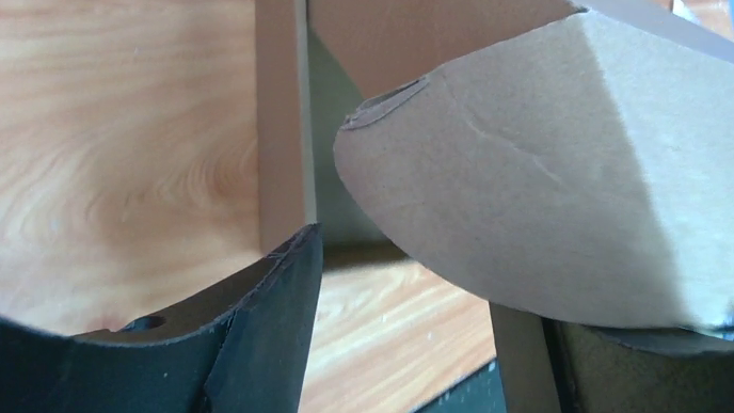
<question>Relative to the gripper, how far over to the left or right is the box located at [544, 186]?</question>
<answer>right: 2.4 cm</answer>
